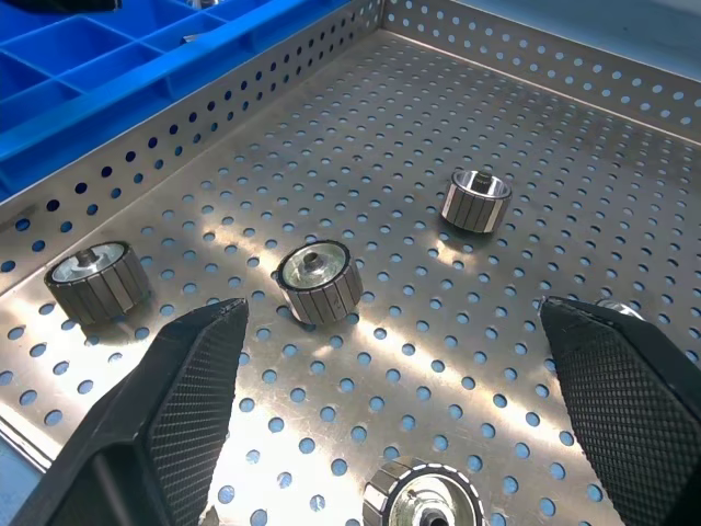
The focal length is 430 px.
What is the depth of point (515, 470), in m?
0.19
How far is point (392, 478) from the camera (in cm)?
15.4
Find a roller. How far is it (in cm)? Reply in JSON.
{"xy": [319, 281], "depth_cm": 21.4}
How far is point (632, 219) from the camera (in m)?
0.30
